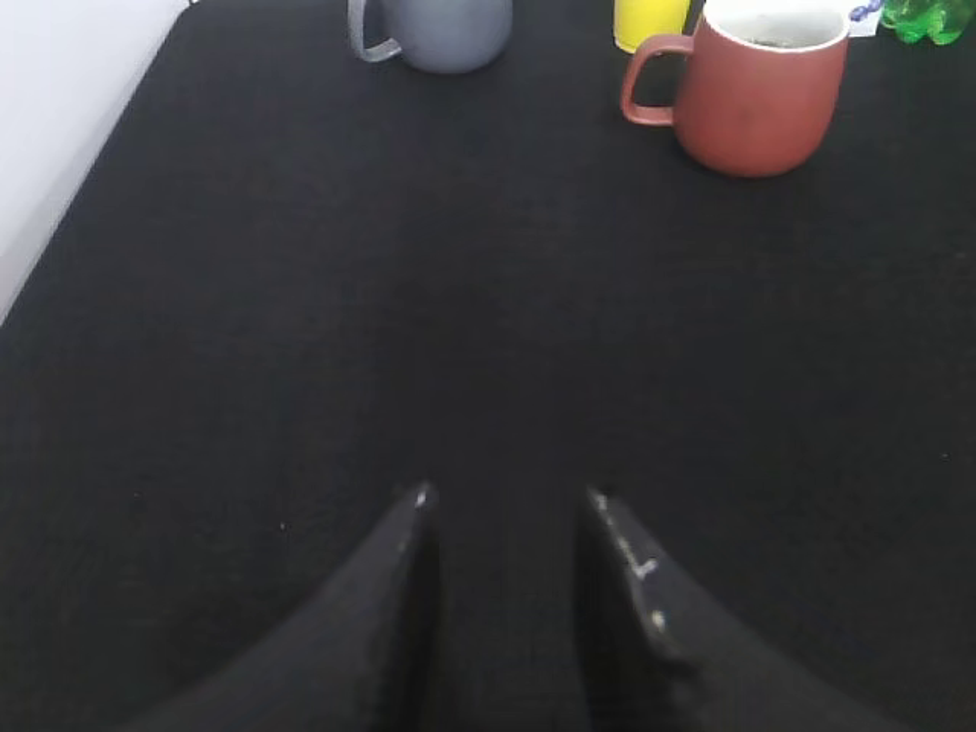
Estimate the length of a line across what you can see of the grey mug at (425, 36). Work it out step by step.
Real size: about 11.0 cm
Edge pixels: (351, 36), (508, 36)
Size in the image = 508 - 351 = 157 px
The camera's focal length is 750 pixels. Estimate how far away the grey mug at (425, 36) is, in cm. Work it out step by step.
Depth = focal length * real size / size in the image = 750 * 11.0 / 157 = 52.5 cm
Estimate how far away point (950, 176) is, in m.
0.436
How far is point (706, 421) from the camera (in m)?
0.328
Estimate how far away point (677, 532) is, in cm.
29.4
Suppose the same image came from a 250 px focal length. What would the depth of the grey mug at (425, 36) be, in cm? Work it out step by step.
Depth = focal length * real size / size in the image = 250 * 11.0 / 157 = 17.5 cm
